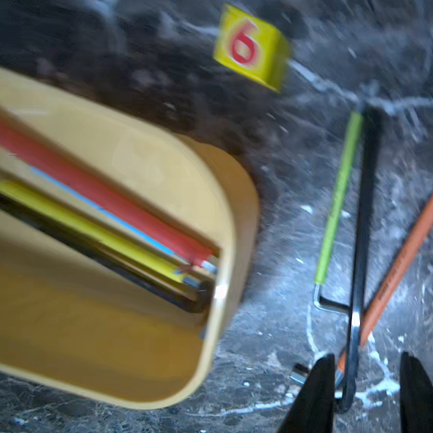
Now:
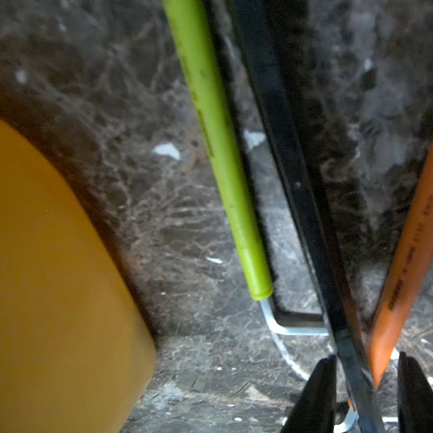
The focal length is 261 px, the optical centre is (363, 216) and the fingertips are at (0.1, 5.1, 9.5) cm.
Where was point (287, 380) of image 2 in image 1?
[300, 349]
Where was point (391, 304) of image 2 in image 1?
[377, 302]
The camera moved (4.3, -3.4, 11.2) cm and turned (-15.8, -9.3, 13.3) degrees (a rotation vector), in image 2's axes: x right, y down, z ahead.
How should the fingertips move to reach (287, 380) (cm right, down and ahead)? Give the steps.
In image 1: (300, 349)
Lens distortion: small
Corrected for the turn = (300, 349) rotated by (15.8, 9.3, -13.3) degrees = (368, 272)
Parallax in y = 272 − 380 = -108 px
Pixels from centre = 272 − 216 = 56 px
Depth = (focal length × move down − pixels from centre × move ahead) ÷ parallax = (261 × (-3.4) − 56 × 11.2) ÷ (-108) = (-887.4 − 627.2) ÷ (-108) = -1514.6 ÷ (-108) = 14.0 cm
Right of the camera ≈ -4.1 cm
Down from the camera ≈ 8.2 cm
Offset = (right, down, depth) − fingertips = (-4.1, 8.2, 14.0) − (0.1, 5.1, 9.5) = (-4.2, 3.1, 4.5) cm
Is that point where the fingertips would close? no
